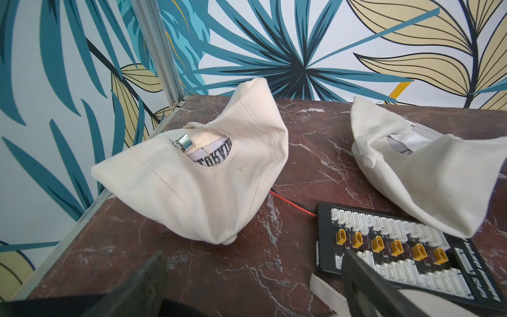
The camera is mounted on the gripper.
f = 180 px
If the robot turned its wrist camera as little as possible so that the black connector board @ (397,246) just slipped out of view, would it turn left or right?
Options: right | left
left
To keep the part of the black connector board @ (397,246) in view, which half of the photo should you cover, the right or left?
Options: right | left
left
